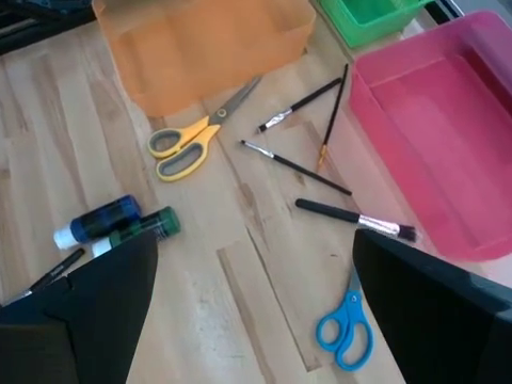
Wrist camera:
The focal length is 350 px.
wrist cam up-down from the gripper's centerline to the blue scissors: down by 7.8 inches
distance camera to the white cap at (63,236): 15.9 inches
claw tip to the green paint bottle distance: 11.7 inches
range to the blue scissors: 14.5 inches
the blue scissors horizontal side vs hand: right
